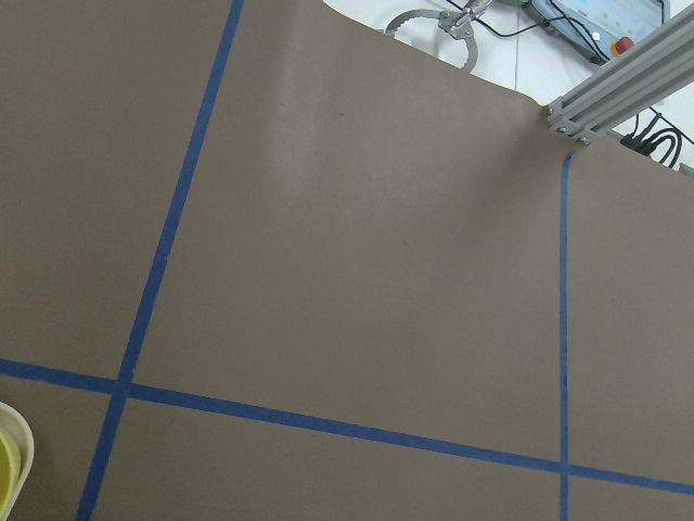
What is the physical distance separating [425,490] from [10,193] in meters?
0.390

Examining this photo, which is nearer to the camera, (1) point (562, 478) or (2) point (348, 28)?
(1) point (562, 478)

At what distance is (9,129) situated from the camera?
1.200 feet

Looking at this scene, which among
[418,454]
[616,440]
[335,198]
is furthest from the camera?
[616,440]

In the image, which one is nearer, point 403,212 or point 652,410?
point 403,212

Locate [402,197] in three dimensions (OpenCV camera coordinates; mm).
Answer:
(53, -64, 487)

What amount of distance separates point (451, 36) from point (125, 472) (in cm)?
63.5

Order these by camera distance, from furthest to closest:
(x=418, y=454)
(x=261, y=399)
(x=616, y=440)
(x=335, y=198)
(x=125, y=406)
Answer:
1. (x=616, y=440)
2. (x=335, y=198)
3. (x=418, y=454)
4. (x=261, y=399)
5. (x=125, y=406)

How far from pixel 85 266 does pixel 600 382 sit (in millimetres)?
495

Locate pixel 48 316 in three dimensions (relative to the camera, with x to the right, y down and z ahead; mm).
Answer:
(-205, 36, 345)

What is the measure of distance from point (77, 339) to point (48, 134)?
15.6 cm

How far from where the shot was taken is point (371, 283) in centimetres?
44.9

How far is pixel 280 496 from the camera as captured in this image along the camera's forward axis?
373 millimetres

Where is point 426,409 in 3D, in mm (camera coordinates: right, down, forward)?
(69, 127, 438)

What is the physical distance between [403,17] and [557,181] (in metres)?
0.295

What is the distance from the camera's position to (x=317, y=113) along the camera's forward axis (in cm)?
47.4

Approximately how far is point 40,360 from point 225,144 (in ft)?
0.706

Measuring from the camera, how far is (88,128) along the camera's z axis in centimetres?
38.8

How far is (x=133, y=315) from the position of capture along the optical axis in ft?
1.203

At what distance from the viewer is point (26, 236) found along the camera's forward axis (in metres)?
0.353

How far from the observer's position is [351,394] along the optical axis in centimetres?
41.5

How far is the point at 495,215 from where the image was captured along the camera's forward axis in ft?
1.730

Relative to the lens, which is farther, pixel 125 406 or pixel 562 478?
pixel 562 478
